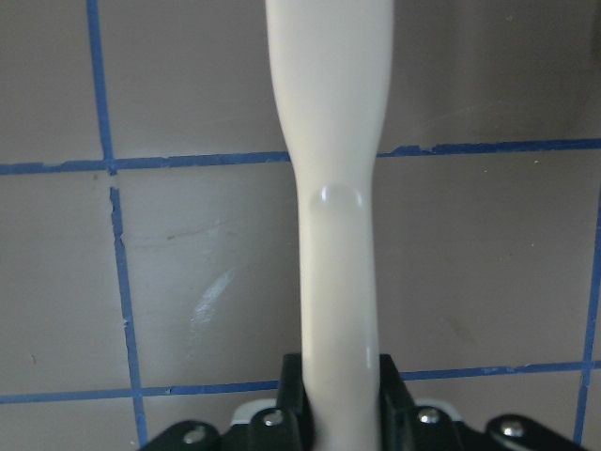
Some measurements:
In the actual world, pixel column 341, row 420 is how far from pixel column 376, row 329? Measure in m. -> ~0.029 metres
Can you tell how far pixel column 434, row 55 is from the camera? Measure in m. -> ~0.387 metres
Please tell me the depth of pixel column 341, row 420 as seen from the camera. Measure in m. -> ~0.130 metres
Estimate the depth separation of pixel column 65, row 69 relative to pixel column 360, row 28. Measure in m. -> ~0.255 metres
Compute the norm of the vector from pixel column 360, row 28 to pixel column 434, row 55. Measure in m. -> ~0.287 metres
